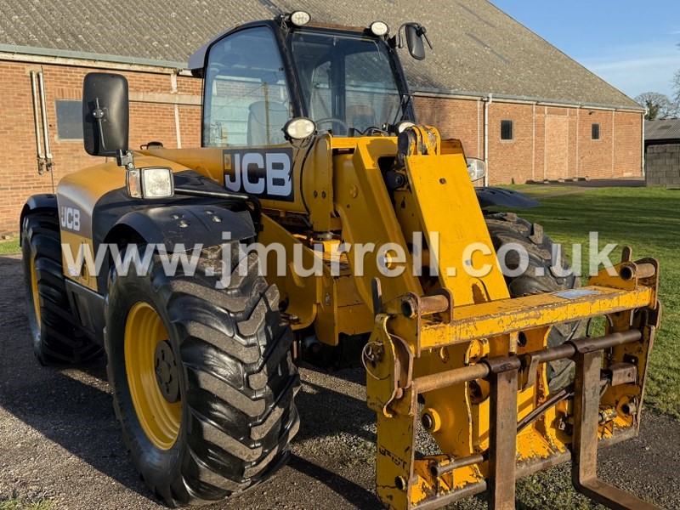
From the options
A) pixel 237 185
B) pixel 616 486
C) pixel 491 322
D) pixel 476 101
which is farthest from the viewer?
pixel 476 101

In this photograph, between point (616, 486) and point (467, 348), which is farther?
point (616, 486)

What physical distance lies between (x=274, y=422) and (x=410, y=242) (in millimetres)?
1101

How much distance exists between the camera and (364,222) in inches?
136

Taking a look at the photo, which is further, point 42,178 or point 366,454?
point 42,178

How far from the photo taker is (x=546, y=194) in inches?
868

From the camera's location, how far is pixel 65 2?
15.4 metres

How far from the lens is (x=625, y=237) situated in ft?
38.2

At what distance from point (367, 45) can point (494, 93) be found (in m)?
21.3

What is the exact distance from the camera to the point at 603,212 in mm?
15805

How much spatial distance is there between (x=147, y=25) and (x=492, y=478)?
52.0 feet

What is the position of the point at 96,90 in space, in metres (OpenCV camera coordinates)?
(-1.35, -0.91, 3.68)

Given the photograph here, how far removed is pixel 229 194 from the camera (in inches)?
151

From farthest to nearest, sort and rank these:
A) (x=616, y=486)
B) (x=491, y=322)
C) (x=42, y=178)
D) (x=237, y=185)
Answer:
(x=42, y=178) > (x=237, y=185) > (x=616, y=486) > (x=491, y=322)

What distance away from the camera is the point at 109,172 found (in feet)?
15.6

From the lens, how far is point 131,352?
12.1 feet

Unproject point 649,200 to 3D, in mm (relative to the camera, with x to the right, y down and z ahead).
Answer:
(8814, -1560, 18812)

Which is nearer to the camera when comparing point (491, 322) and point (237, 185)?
point (491, 322)

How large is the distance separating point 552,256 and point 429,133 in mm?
1349

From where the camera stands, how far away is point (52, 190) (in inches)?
548

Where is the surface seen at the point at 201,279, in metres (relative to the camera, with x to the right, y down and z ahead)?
(-0.66, 0.12, 3.15)

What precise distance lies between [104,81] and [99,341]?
1.77 m

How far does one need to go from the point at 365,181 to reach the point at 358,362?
1.30 metres
